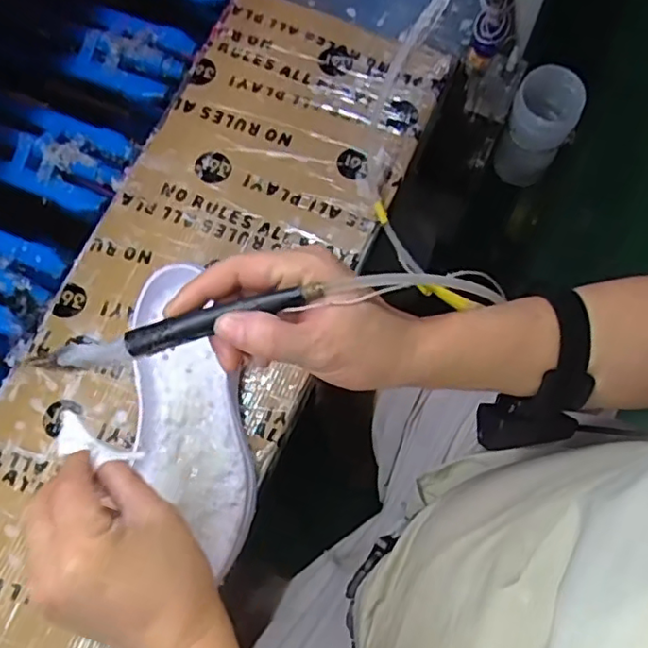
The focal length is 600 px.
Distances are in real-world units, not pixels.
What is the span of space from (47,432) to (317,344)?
31.1cm

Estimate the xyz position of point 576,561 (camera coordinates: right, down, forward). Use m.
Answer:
(0.121, 0.114, 0.269)

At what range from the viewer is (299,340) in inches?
12.61

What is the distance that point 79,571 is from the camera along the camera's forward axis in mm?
294

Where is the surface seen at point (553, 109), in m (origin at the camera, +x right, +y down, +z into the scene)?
(0.278, -0.249, 0.758)

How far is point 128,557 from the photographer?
0.305 metres

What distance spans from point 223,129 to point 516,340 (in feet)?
1.267

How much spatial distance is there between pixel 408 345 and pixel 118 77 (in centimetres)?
52.8

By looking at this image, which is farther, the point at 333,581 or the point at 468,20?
the point at 468,20

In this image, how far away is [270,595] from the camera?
23.76 inches

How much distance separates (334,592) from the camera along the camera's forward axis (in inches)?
22.19

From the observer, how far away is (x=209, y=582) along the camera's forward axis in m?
0.330

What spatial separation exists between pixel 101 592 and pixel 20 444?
26.0 cm

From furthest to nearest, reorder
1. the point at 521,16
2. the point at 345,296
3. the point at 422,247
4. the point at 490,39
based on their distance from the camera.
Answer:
the point at 422,247 → the point at 521,16 → the point at 490,39 → the point at 345,296

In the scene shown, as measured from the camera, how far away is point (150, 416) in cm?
49.1

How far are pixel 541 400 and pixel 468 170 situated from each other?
467 mm

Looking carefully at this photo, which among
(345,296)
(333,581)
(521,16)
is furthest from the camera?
(521,16)

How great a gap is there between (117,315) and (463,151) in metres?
0.469

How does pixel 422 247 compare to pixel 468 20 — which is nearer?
pixel 468 20

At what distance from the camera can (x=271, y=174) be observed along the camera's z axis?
1.969 feet

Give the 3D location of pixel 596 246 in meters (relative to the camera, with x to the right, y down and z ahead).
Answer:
(0.642, -0.169, 1.426)

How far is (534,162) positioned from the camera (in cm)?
75.9

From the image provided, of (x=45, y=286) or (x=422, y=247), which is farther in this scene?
(x=422, y=247)
